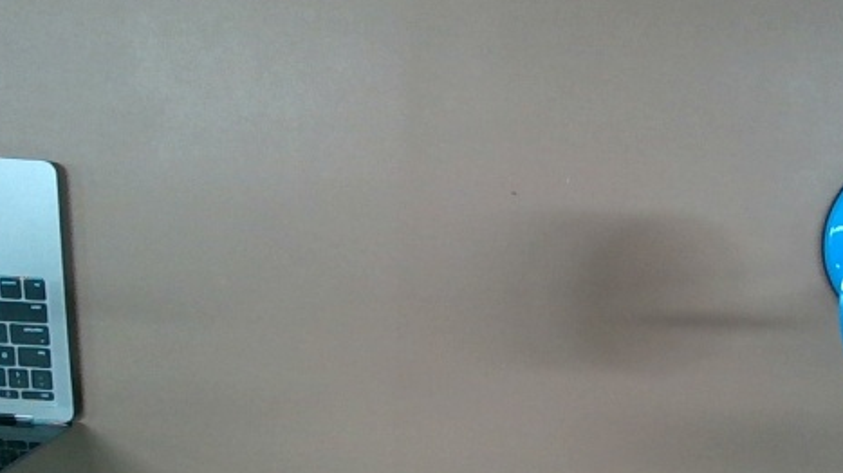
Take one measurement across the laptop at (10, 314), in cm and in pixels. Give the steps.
True size ≈ 23.2 cm
Opposite edges: (10, 159), (10, 464)
Size in the image = 464 - 159 = 305 px
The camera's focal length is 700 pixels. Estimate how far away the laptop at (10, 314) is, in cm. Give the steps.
Distance = focal length · true size / size in the image = 700 · 23.2 / 305 = 53.2 cm
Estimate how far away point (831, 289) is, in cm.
54.9
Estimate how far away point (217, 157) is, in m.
0.536
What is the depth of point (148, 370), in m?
0.568
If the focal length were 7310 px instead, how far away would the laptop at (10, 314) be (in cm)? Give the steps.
Distance = focal length · true size / size in the image = 7310 · 23.2 / 305 = 556.0 cm
